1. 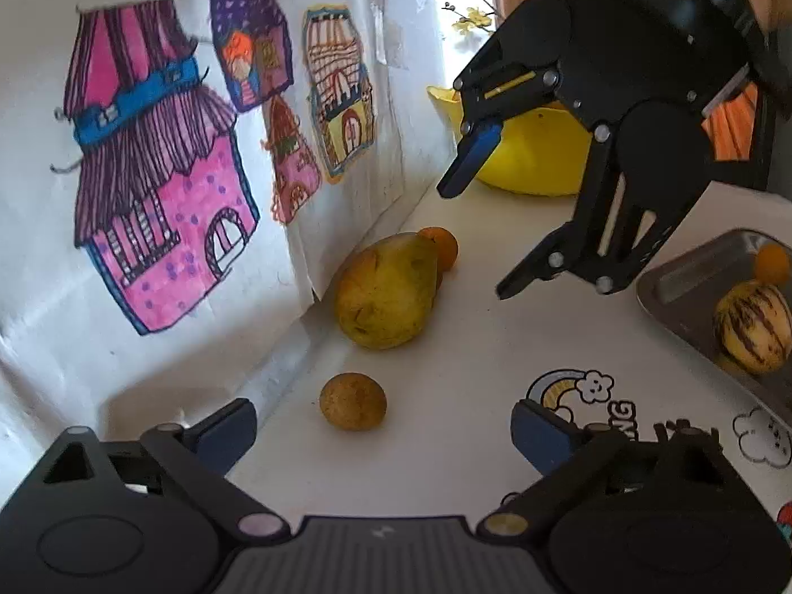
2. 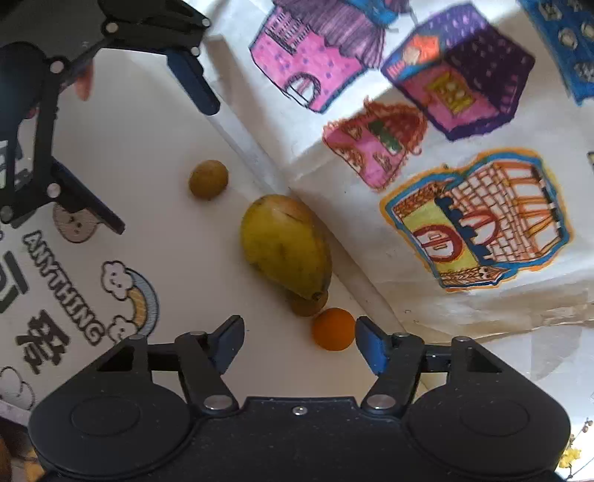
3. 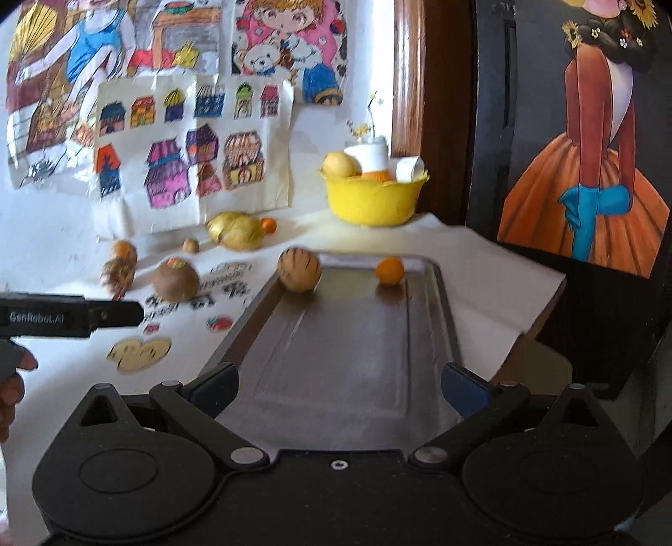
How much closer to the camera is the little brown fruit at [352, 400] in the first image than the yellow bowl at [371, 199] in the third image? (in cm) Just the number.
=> 34.0
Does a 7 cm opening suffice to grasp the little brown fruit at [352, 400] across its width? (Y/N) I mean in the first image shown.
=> Y
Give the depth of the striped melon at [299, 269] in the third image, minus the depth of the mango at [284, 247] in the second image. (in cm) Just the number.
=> 18.3
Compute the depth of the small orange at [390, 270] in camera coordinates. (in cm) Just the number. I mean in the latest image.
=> 37.1
